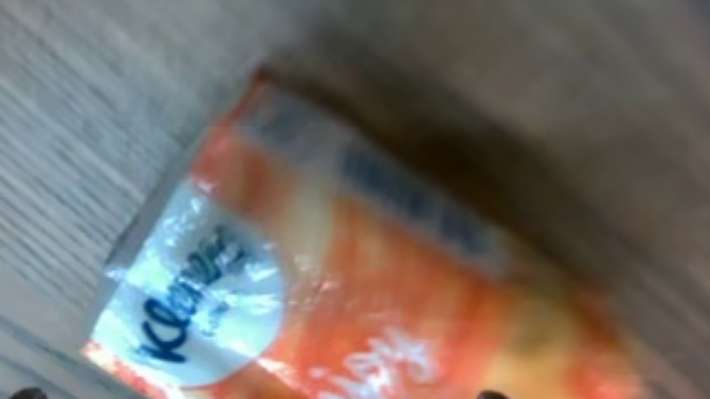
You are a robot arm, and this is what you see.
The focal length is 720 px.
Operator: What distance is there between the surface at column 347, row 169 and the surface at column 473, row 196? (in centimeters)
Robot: 3.1 cm
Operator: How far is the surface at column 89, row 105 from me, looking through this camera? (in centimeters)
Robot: 12.4 cm
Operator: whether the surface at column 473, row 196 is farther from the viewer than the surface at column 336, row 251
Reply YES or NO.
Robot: YES
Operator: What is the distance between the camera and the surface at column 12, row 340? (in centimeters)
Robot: 15.1 cm
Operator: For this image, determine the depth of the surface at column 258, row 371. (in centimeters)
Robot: 10.7 cm
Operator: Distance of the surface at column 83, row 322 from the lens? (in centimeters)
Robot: 14.7 cm
